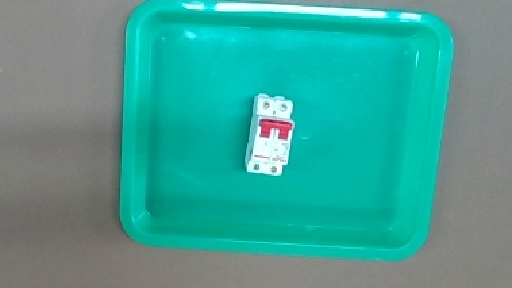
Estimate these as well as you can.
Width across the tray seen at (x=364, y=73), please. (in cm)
32.9 cm
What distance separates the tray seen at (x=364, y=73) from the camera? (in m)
0.556 m
